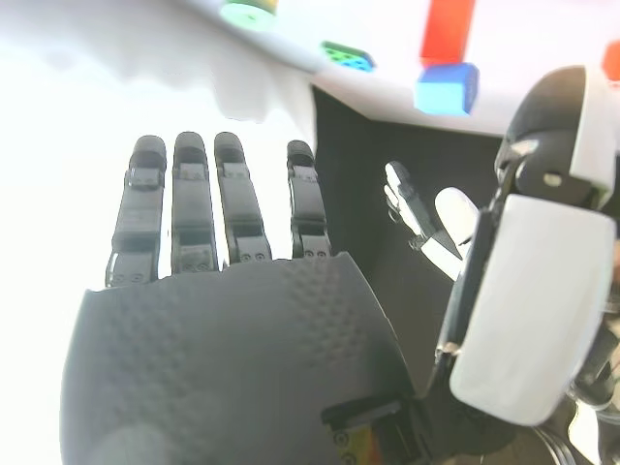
Need depth of pixel (213, 108) from the camera. Give it in inches.
Answer: roughly 15.5 in
How big is the depth gap between pixel (212, 33) and pixel (39, 233)? Give it in inches.
Answer: roughly 4.3 in
Distance of pixel (3, 367) from the lens? Give it in inches.
Answer: roughly 11.6 in
What's the distance between pixel (158, 108) and pixel (39, 233)? Give it in inches.
Answer: roughly 7.2 in
what's the real distance pixel (212, 33) to pixel (3, 367)
Give it in inches.
Answer: roughly 18.3 in
What's the depth to pixel (158, 108)? Give it in inches.
Answer: roughly 13.7 in
